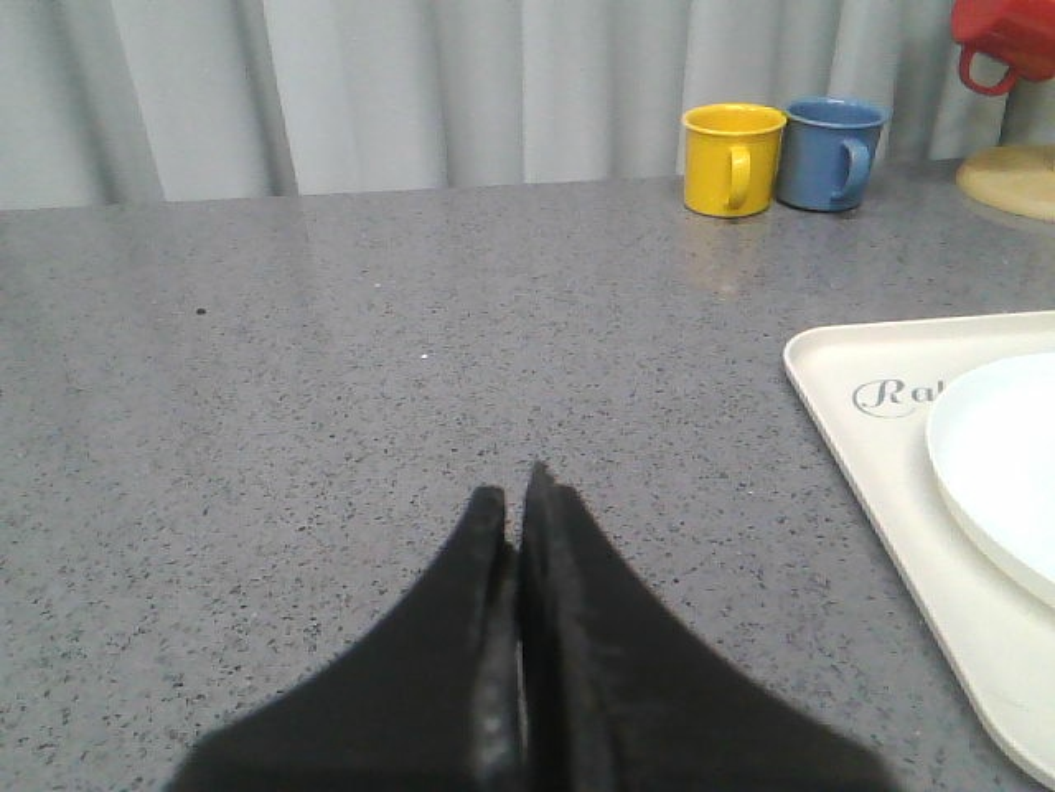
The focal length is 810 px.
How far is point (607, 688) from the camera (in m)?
0.07
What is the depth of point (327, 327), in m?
0.50
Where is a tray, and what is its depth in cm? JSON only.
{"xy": [866, 380], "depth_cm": 42.4}
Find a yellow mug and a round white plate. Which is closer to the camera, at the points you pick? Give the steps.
Yellow mug: at (731, 139), depth ≈ 58.4 cm
Round white plate: at (991, 424), depth ≈ 37.7 cm
Compare the depths: 37.7 < 58.4
Closer to the camera: round white plate
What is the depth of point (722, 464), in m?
0.38
